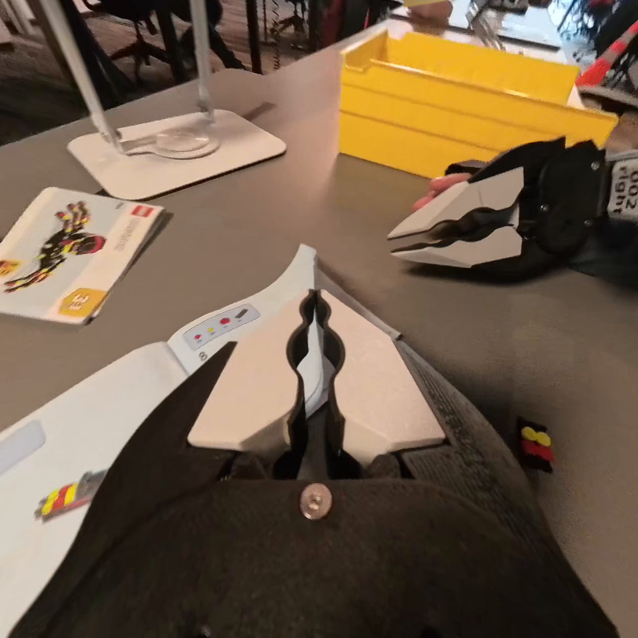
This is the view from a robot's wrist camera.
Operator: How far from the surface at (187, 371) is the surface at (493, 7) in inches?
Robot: 106.6 inches.
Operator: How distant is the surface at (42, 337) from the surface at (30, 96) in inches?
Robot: 123.4 inches.
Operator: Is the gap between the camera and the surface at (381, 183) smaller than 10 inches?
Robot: No.
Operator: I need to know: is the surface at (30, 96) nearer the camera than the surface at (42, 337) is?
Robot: No.
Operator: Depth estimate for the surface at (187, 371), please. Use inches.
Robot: 7.0 inches.
